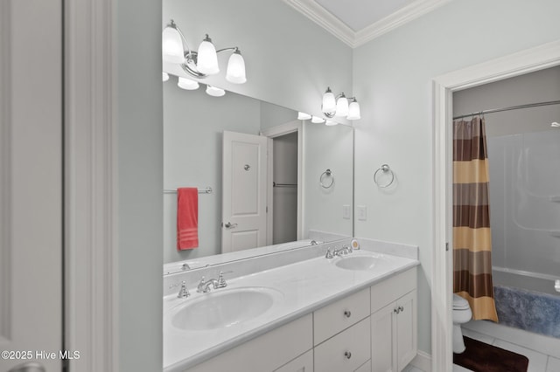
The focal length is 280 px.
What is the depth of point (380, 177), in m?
2.194
